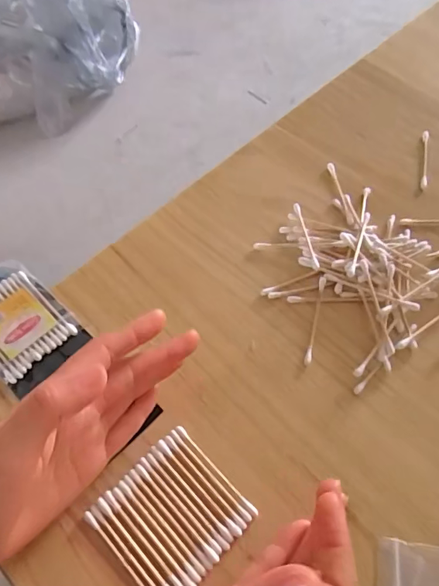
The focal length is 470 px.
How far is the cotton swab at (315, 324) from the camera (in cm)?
32.0
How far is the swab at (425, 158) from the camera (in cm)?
39.4
